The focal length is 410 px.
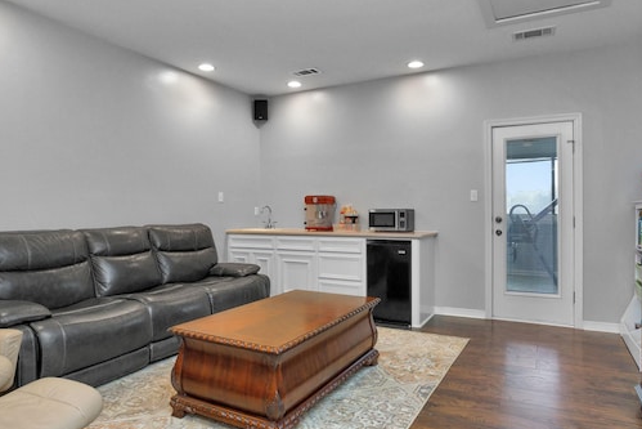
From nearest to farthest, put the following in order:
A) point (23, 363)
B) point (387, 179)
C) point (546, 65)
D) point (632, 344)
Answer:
point (23, 363) → point (632, 344) → point (546, 65) → point (387, 179)

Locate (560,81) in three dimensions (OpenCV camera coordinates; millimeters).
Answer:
(2327, -1286, 3879)

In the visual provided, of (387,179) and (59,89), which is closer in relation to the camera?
(59,89)

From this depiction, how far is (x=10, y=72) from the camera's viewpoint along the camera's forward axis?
3.20 meters

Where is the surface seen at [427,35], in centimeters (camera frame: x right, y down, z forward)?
(93, -155, 355)

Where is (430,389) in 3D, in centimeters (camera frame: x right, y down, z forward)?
(69, 111, 256)

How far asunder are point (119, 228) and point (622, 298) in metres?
4.57

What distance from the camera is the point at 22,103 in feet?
10.7

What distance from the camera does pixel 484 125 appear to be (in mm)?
4210

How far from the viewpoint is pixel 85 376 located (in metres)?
2.61

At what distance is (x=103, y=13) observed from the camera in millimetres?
3299

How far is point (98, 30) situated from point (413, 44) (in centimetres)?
271

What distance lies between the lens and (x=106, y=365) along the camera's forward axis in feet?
8.93

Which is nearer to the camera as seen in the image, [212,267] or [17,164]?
[17,164]

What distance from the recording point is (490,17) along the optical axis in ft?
10.3

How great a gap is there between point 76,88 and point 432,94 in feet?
11.2

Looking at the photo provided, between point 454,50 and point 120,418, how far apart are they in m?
3.89

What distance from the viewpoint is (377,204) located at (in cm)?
483

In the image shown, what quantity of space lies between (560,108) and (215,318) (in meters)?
3.65

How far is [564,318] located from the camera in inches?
153

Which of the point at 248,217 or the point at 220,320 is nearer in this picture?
the point at 220,320

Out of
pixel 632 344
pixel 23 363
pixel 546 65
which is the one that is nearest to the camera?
pixel 23 363

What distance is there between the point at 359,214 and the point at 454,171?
1217 mm
